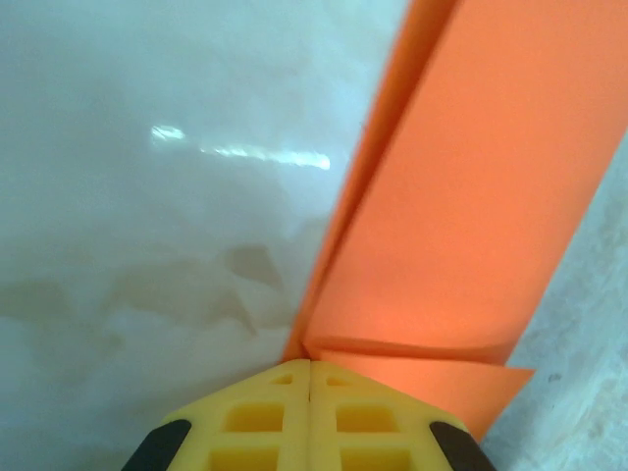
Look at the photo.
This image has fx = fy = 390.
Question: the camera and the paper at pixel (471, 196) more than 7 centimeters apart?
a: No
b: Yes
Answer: b: Yes

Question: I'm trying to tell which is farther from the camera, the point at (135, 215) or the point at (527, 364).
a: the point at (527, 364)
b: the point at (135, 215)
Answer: a: the point at (527, 364)

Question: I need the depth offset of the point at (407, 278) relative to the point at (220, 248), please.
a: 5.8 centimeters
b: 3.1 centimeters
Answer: b: 3.1 centimeters

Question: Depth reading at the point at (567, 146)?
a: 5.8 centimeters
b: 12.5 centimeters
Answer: b: 12.5 centimeters

